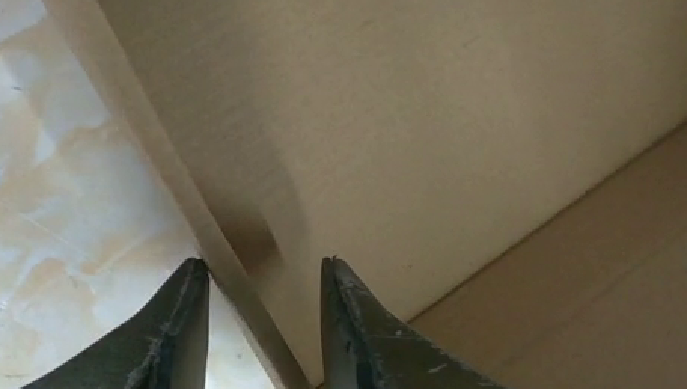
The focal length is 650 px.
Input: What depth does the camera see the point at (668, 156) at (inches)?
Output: 8.6 inches
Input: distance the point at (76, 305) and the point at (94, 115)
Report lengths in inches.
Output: 2.0 inches
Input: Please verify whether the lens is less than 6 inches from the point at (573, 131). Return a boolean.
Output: False
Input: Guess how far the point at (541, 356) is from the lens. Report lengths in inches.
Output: 7.1 inches
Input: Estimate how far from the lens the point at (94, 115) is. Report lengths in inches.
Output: 6.1 inches
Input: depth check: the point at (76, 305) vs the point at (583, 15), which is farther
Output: The point at (583, 15)
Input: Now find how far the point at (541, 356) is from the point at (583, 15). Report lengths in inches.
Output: 3.9 inches
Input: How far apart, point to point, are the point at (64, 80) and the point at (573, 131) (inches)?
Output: 5.9 inches
